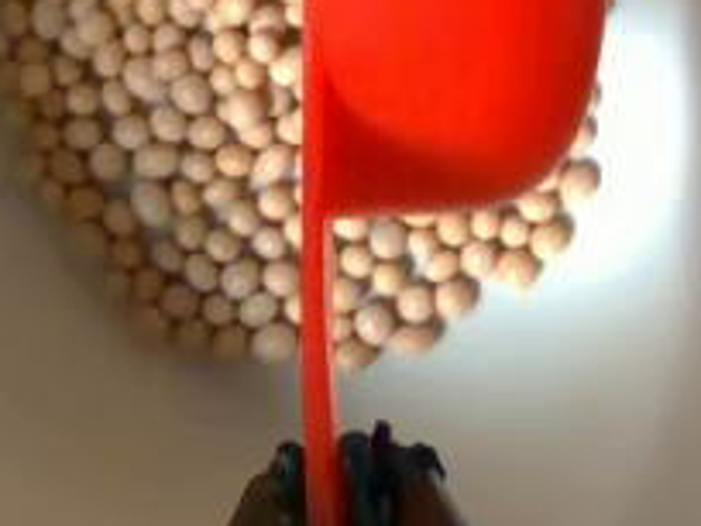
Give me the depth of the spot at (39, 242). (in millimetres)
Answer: 203 mm
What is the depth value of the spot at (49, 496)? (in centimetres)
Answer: 17.6 cm
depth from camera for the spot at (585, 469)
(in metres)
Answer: 0.171 m
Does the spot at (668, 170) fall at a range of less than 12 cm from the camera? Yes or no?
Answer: no
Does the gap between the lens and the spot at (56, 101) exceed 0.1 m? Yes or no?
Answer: yes
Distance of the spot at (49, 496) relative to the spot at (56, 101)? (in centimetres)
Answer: 7.0 cm
